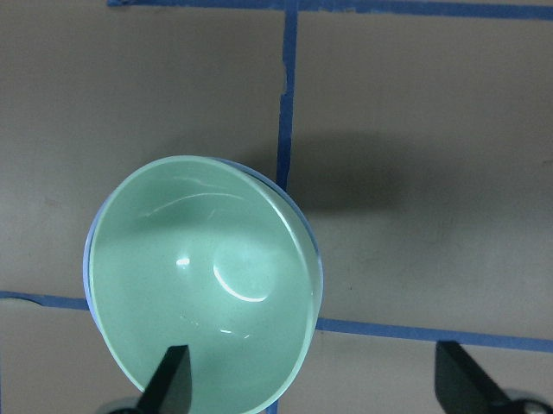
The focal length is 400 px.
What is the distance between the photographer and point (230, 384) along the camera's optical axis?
10.01 inches

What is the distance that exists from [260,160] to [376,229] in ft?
0.338

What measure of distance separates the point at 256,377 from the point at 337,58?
0.750ft

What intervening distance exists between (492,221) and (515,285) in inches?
2.09

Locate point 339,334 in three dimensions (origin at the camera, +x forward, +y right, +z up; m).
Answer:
(0.317, 0.048, -0.100)

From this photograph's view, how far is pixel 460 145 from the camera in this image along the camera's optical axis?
295 millimetres

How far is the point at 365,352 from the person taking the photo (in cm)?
31.7

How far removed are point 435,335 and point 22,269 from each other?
1.109ft

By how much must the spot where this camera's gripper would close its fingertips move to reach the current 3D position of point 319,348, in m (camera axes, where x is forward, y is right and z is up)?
(0.160, 0.020, -0.054)

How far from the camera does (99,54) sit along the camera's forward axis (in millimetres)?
307

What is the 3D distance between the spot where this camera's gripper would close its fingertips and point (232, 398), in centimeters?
10.6

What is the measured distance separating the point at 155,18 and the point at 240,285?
212 millimetres

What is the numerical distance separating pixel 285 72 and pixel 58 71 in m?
0.177

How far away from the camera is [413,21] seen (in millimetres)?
288

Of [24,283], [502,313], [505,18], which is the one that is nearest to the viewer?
[505,18]

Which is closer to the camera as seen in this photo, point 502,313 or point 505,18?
point 505,18

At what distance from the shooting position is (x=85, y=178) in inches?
12.54

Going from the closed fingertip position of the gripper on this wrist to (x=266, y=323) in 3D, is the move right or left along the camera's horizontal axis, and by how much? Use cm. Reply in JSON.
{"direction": "left", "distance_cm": 2.1}

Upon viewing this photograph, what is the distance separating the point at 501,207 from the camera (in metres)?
0.298

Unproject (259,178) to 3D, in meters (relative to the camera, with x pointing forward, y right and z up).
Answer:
(0.237, -0.011, 0.018)

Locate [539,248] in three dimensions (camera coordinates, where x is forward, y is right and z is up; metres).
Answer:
(0.299, 0.195, -0.030)

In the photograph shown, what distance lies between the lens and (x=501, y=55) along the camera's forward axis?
28.6 cm

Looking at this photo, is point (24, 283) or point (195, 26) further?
point (24, 283)

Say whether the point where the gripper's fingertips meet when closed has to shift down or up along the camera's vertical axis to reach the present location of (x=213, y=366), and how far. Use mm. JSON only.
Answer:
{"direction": "down", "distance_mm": 49}

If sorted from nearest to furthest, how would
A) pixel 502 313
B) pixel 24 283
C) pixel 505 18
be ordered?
pixel 505 18
pixel 502 313
pixel 24 283

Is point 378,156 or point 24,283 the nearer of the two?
point 378,156

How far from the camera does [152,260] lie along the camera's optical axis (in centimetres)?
29.3
